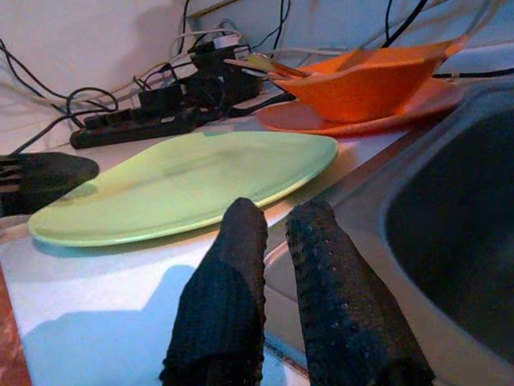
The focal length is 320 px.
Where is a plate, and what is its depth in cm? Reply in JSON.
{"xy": [185, 180], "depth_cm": 28.2}
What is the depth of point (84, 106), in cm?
67.9
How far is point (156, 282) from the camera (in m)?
0.161
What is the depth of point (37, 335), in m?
0.147
